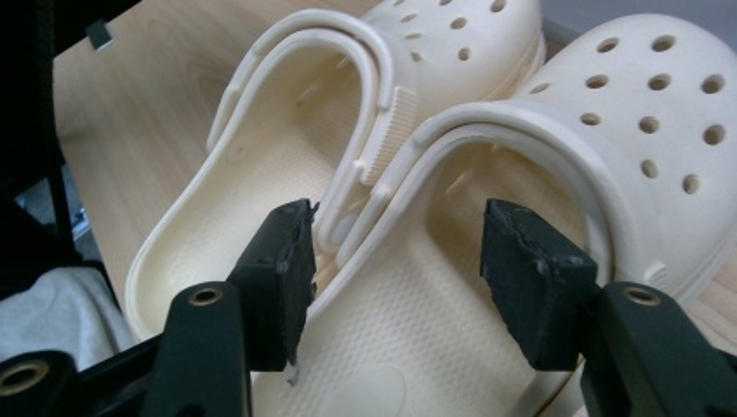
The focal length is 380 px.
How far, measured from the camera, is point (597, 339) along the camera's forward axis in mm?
66

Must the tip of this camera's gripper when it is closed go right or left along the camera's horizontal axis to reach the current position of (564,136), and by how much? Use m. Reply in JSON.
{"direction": "right", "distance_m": 0.042}

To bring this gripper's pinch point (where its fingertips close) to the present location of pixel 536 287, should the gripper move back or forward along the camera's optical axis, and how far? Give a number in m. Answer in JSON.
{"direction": "back", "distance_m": 0.038}

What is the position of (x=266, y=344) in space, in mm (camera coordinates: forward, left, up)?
(77, 21, -28)

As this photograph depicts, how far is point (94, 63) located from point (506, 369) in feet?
1.420

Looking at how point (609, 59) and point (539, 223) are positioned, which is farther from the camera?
point (609, 59)

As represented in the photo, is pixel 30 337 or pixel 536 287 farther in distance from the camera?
pixel 30 337

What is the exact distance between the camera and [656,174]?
126 millimetres

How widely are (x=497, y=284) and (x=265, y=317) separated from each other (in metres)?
0.056

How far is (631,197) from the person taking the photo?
102mm

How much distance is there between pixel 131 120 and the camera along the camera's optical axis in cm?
30.6

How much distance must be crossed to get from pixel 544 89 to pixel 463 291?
96mm

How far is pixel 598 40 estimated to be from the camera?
0.157 meters

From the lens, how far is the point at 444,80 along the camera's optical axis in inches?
6.68

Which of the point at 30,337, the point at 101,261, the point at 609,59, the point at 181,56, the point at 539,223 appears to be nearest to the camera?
the point at 539,223

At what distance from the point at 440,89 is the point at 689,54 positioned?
0.094 m

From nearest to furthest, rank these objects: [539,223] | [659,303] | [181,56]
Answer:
[659,303] → [539,223] → [181,56]

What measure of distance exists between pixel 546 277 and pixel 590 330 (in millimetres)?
12

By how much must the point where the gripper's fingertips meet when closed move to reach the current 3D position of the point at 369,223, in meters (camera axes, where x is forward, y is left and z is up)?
(0.023, 0.008, 0.001)

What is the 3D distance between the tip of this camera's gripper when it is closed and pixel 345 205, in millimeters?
34

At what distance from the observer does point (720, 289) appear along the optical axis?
0.528 ft

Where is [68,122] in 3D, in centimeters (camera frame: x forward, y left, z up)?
(32.5, 26.0, 7.4)

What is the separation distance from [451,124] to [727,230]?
0.336ft

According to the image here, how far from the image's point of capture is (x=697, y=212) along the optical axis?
12.3 centimetres

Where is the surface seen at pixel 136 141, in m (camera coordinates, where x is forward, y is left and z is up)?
(0.293, 0.180, 0.052)

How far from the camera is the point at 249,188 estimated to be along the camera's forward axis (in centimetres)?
21.6

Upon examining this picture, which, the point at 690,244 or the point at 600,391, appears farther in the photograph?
the point at 690,244
